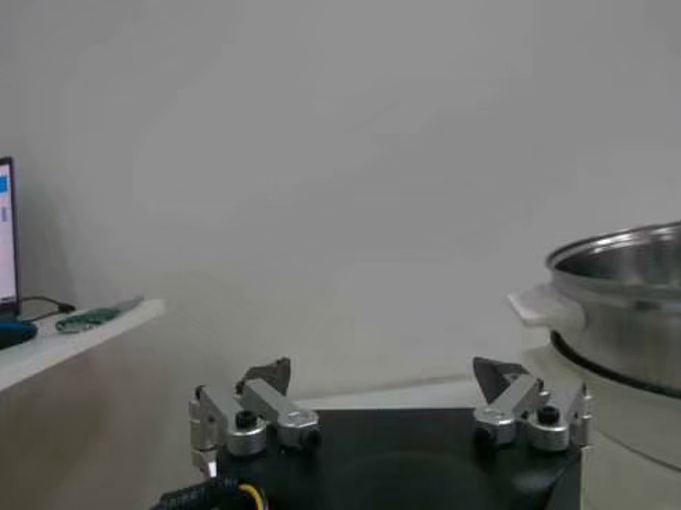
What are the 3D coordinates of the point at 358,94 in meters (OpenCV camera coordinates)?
(0.027, -0.236, 0.674)

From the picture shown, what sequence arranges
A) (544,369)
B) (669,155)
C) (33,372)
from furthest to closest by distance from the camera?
(669,155)
(33,372)
(544,369)

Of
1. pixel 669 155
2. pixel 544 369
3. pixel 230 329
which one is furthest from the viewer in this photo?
pixel 230 329

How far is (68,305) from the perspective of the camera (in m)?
0.776

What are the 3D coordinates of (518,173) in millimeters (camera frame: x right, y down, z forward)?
(258, -117, 650)

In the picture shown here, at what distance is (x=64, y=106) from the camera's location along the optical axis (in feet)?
2.480

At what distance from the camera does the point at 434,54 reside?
2.120 feet

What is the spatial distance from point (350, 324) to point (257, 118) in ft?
1.151

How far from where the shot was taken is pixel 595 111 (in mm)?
619

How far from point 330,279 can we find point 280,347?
0.466ft

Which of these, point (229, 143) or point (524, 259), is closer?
point (524, 259)

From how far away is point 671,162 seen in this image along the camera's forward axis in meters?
0.610

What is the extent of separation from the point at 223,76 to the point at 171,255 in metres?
0.296

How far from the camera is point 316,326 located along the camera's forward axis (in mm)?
733

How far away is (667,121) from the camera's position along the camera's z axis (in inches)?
23.78

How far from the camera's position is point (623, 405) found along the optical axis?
31.4cm

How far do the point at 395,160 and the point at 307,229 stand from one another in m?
0.172

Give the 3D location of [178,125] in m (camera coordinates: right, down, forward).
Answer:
(-0.255, -0.204, 0.728)

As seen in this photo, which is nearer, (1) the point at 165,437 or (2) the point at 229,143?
(2) the point at 229,143

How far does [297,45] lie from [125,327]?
0.461 metres

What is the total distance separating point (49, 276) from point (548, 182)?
829mm

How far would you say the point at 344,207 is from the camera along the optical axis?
2.297ft

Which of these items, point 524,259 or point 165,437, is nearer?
point 524,259
